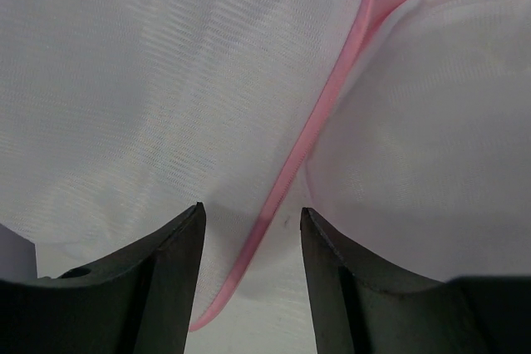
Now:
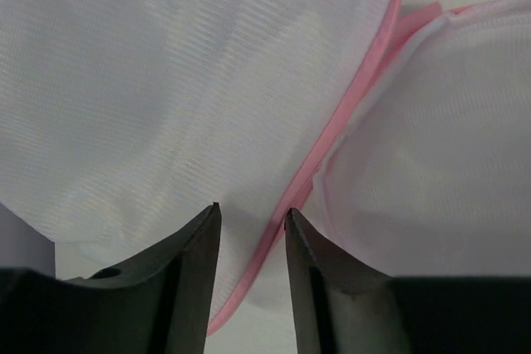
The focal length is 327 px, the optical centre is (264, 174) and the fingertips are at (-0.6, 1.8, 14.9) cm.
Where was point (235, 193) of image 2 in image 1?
[222, 187]
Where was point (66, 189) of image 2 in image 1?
[47, 190]
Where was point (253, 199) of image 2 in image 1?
[241, 194]
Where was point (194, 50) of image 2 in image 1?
[170, 41]
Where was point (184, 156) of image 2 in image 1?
[167, 151]
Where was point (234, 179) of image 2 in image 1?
[221, 172]
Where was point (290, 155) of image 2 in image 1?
[276, 146]
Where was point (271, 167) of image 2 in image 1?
[258, 158]
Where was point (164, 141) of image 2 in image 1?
[146, 137]
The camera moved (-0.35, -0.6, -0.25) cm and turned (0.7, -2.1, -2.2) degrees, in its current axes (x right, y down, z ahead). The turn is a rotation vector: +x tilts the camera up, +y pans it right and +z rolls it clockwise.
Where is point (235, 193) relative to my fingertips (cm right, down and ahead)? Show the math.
Match in image 1: (222, 187)
Lens distortion: small
Corrected for the turn = (222, 187) rotated by (-0.7, 2.1, 2.2) degrees = (234, 190)
Parallax in y = 190 - 193 = -3 px, too small to triangulate
Depth: about 14.3 cm
Right of the camera = (x - centre x) * depth / focal length = (235 - 264) * 14.3 / 327 = -1.3 cm
Down from the camera = (y - centre y) * depth / focal length = (193 - 174) * 14.3 / 327 = 0.8 cm
Offset = (right, down, depth) - fingertips = (-1.3, 0.8, 14.3) - (-0.6, 1.8, 14.9) = (-0.7, -1.0, -0.6) cm
Between the fingers? maybe
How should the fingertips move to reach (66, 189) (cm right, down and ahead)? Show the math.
Match in image 1: (47, 190)
Lens distortion: small
Corrected for the turn = (47, 190) rotated by (-0.7, 2.1, 2.2) degrees = (63, 186)
Parallax in x = 63 - 66 = -3 px, too small to triangulate
Depth: about 15.3 cm
Right of the camera = (x - centre x) * depth / focal length = (66 - 264) * 15.3 / 327 = -9.3 cm
Down from the camera = (y - centre y) * depth / focal length = (189 - 174) * 15.3 / 327 = 0.7 cm
Offset = (right, down, depth) - fingertips = (-9.3, 0.7, 15.3) - (-0.6, 1.8, 14.9) = (-8.7, -1.1, 0.4) cm
Between the fingers? no
